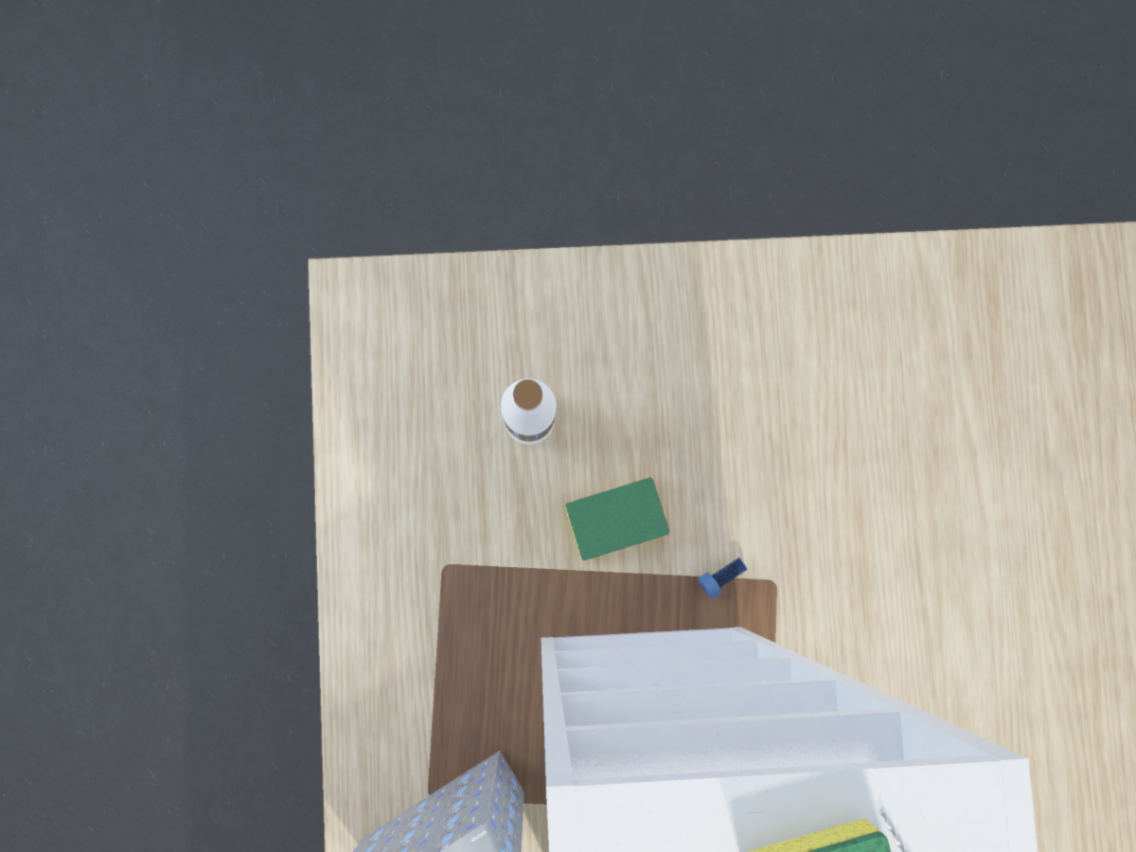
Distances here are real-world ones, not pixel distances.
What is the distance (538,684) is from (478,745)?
99 mm

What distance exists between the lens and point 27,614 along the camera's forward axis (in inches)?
82.46

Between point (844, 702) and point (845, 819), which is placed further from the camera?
point (844, 702)

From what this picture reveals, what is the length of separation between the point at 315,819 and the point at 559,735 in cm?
166.3

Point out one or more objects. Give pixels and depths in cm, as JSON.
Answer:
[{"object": "bottle", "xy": [528, 411], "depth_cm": 101.9}]

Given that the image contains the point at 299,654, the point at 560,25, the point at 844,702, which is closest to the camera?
the point at 844,702

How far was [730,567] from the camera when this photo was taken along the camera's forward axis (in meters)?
1.19

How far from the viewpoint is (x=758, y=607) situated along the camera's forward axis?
1.21m

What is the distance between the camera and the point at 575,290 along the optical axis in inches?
49.07

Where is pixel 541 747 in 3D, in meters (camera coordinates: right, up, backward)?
(-0.032, -0.381, -1.185)

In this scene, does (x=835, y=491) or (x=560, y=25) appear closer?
(x=835, y=491)

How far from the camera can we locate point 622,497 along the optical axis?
3.913ft

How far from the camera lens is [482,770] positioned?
1.13 meters

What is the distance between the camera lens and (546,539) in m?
1.21

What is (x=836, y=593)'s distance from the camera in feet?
3.99

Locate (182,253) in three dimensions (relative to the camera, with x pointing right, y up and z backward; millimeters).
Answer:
(-845, 378, -2187)

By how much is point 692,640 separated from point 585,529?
18.4cm

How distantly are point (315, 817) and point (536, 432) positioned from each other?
135.9cm
